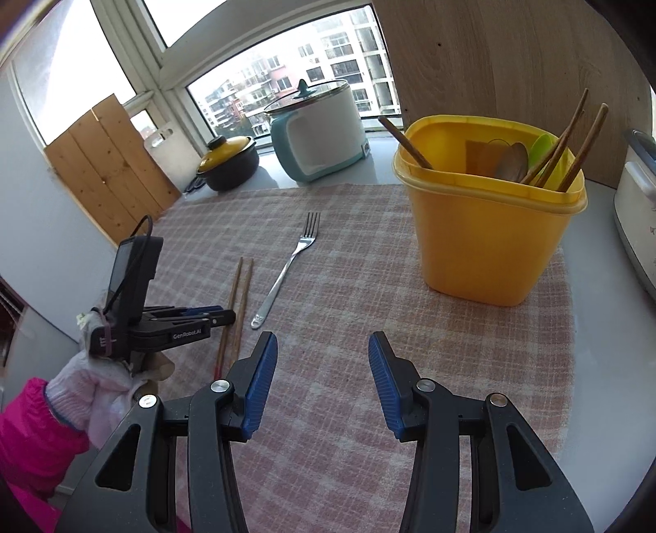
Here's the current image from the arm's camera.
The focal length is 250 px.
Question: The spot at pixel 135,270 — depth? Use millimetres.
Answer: 170 millimetres

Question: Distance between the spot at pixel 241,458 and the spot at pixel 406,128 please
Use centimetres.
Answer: 53.7 centimetres

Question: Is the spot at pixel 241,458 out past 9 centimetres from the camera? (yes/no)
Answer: Yes

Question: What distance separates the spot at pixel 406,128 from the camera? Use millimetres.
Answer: 385 millimetres

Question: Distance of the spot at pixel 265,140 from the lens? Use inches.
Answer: 26.3 inches

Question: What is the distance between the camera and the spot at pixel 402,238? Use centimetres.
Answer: 29.4 centimetres

